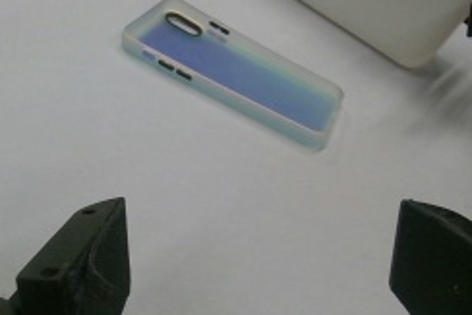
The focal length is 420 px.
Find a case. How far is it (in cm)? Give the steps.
Location: (235, 72)
Edge pixels: (139, 18), (332, 124)
Apparent span = √((332 - 139)² + (124 - 18)²) = 220 px
Actual span ≈ 15.5 cm
Distance from the camera = focal length × actual span / apparent span = 420 × 15.5 / 220 = 29.6 cm
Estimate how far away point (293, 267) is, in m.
0.205
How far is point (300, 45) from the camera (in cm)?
34.2
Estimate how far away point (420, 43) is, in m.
0.353
